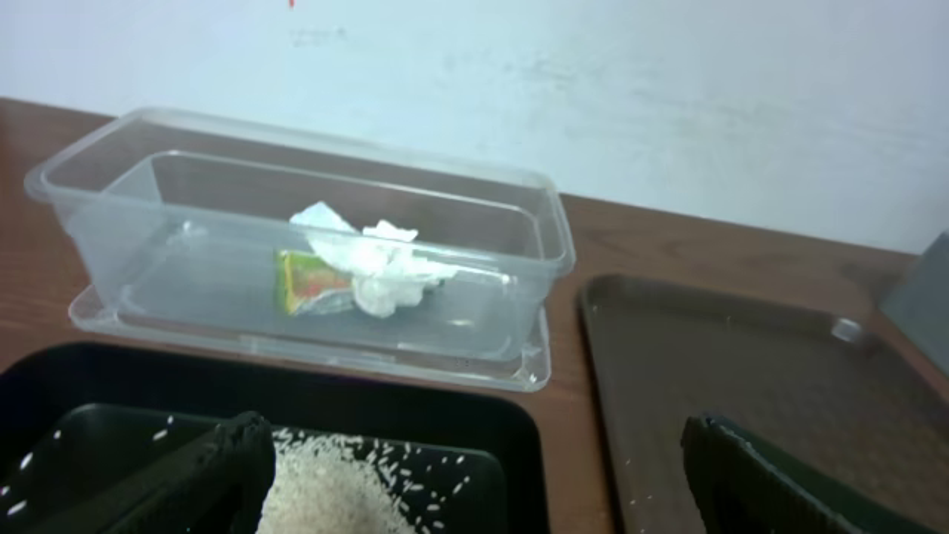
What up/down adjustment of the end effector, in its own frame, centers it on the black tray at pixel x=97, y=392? down: 10.9 cm
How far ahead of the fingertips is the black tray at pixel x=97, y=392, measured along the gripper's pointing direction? 13.9 cm
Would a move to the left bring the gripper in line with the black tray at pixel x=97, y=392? yes
